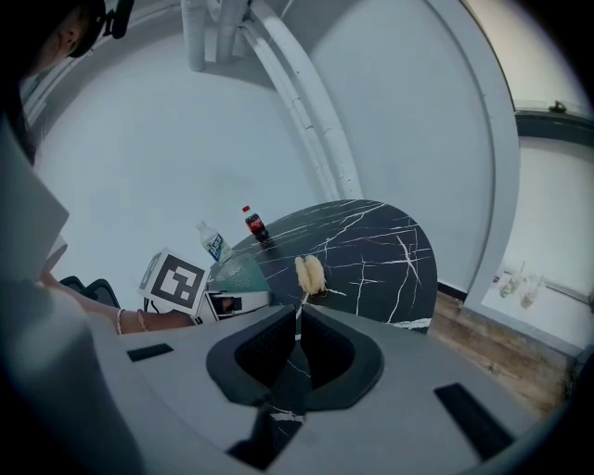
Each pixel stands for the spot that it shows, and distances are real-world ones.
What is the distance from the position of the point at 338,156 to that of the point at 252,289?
605 millimetres

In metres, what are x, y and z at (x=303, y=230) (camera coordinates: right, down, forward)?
(0.021, -0.022, 0.500)

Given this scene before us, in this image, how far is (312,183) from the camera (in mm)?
1003

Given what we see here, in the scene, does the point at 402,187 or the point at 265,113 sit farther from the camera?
the point at 265,113

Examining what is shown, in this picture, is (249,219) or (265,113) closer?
(249,219)

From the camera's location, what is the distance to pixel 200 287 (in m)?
0.15

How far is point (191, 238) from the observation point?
770mm

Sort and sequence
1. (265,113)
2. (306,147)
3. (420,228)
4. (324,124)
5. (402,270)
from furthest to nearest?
(265,113) → (306,147) → (324,124) → (420,228) → (402,270)

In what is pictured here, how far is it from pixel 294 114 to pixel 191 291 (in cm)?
83.9

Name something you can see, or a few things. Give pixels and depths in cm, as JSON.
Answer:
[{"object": "brush", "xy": [305, 275], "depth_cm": 24.6}]

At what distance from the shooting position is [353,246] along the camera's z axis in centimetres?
30.4

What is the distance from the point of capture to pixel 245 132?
0.77 metres

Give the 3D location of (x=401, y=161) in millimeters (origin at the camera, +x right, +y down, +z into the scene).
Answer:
(441, -320, 477)

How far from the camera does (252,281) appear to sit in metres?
0.24

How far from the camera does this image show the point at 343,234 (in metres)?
0.36

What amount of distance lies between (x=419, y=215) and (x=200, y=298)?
32.91 inches

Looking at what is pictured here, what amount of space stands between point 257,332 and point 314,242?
340 millimetres

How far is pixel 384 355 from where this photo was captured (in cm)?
4.2
